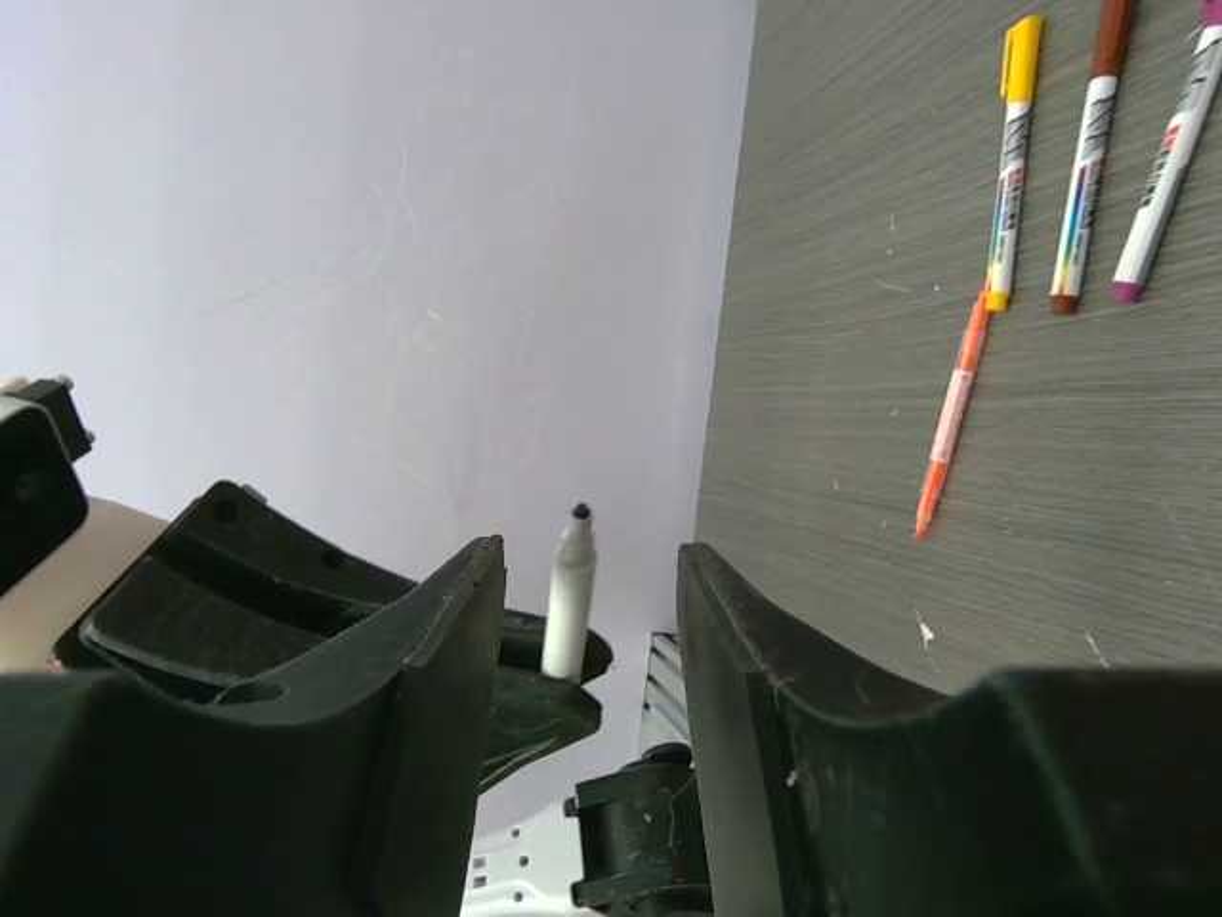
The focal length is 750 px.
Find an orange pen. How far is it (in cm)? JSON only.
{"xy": [974, 339], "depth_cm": 37.6}
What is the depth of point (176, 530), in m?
0.20
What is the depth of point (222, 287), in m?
0.63
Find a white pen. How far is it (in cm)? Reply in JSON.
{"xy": [575, 562], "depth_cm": 15.5}
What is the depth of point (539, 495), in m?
0.72
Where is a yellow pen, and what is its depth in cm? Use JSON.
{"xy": [1020, 56], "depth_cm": 35.7}
